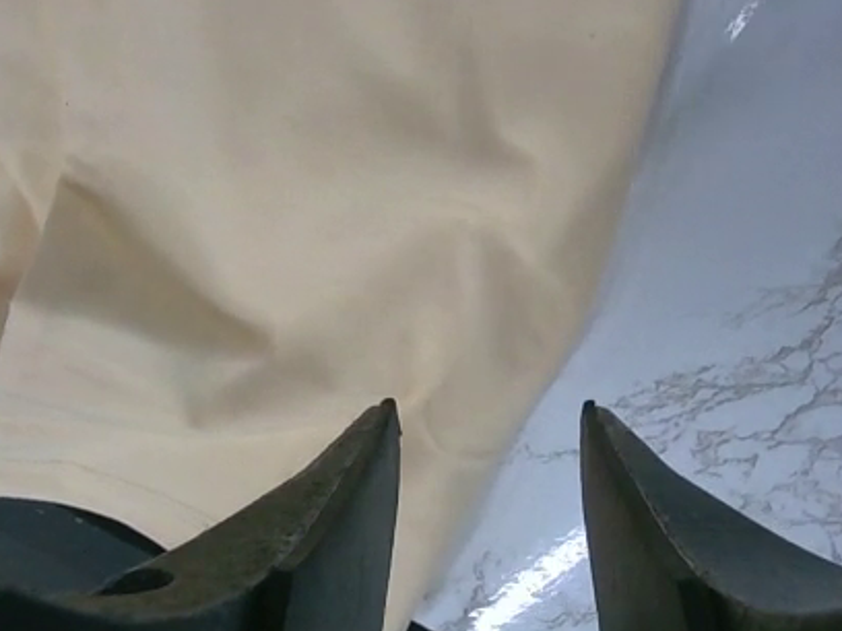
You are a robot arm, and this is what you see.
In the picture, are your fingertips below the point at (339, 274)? Yes.
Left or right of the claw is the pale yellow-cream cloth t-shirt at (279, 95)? Left.
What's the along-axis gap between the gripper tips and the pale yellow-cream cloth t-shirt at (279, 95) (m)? 0.079 m.
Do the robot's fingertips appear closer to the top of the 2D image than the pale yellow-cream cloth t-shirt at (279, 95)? No.
